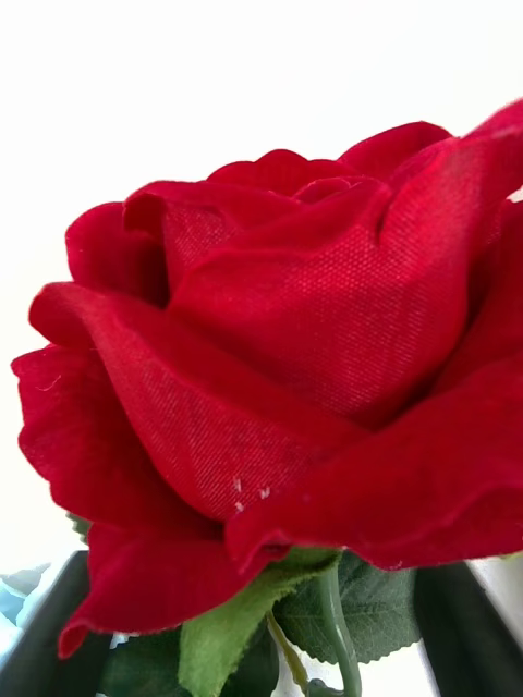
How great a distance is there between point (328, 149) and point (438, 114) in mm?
24

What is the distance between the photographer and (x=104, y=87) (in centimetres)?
9.4

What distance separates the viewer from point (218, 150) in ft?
0.31

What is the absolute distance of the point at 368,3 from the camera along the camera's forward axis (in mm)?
85

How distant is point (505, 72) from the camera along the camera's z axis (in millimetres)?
87

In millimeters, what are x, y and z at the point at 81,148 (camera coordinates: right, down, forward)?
(-40, -46, 98)

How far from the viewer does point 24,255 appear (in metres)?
0.11

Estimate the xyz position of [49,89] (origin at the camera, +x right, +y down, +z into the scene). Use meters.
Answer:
(-0.046, -0.058, 0.095)

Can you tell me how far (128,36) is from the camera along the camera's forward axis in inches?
3.57

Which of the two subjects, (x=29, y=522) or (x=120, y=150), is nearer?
(x=120, y=150)

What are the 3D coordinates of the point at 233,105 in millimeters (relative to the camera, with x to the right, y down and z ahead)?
(-5, -53, 93)

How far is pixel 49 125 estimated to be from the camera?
0.318ft

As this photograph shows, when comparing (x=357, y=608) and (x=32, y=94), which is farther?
(x=357, y=608)

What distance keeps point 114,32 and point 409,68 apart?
0.06 meters

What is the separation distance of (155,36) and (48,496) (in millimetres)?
123

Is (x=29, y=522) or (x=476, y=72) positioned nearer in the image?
(x=476, y=72)

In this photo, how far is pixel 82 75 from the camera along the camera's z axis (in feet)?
0.31

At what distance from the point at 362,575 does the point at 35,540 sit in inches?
4.02

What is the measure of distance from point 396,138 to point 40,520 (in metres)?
0.14

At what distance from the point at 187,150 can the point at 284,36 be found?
0.03 meters

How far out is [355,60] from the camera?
0.290 ft
